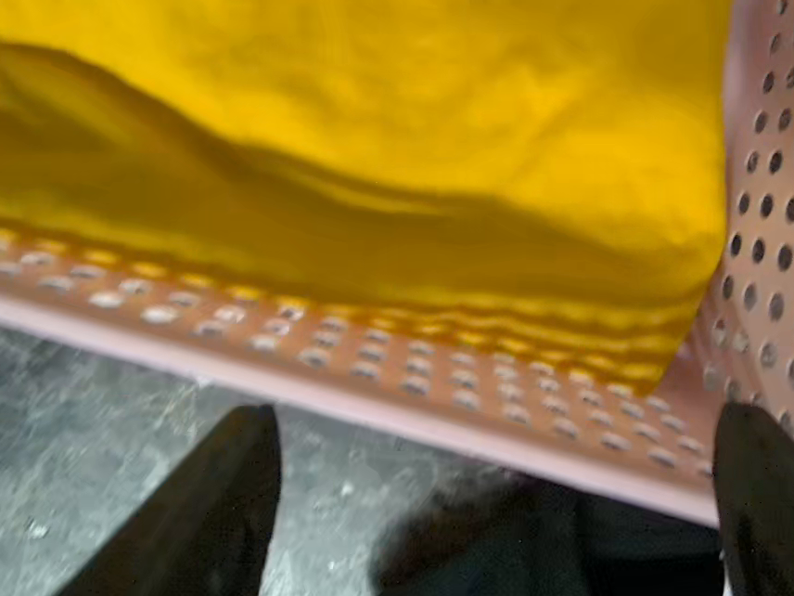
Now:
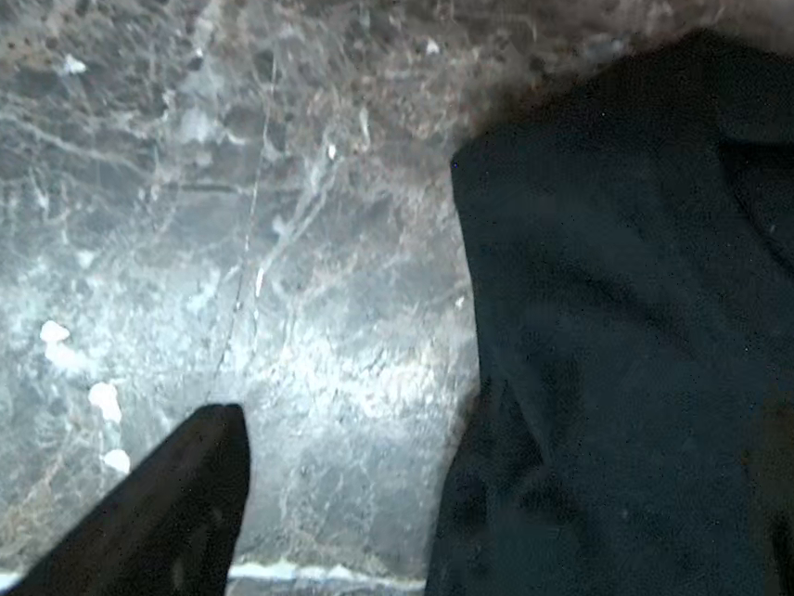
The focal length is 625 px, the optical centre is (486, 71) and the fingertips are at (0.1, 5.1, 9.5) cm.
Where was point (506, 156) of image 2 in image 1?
[413, 590]
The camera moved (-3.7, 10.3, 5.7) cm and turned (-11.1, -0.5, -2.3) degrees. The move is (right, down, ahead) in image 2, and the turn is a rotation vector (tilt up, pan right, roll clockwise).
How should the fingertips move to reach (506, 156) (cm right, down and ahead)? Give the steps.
In image 1: (413, 590)
Lens distortion: small, but non-square pixels can throw off triangulation
Depth by eye ≈ 18.7 cm
Right of the camera = (x - centre x) * depth / focal length = (506 - 486) * 18.7 / 625 = 0.6 cm
Down from the camera = (y - centre y) * depth / focal length = (156 - 71) * 18.7 / 625 = 2.5 cm
Offset = (right, down, depth) - fingertips = (0.6, 2.5, 18.7) - (0.1, 5.1, 9.5) = (0.5, -2.6, 9.2) cm
Between the fingers? no
